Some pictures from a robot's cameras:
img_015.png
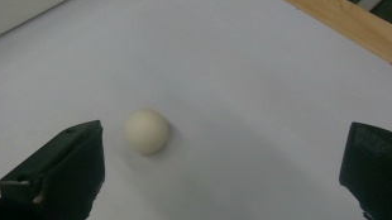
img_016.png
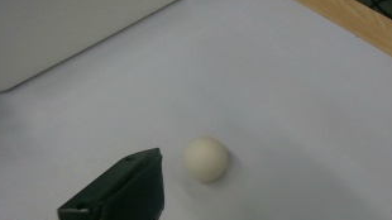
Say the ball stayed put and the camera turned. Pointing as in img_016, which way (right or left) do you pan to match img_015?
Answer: Right
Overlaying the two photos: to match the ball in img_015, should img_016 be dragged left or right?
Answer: Left
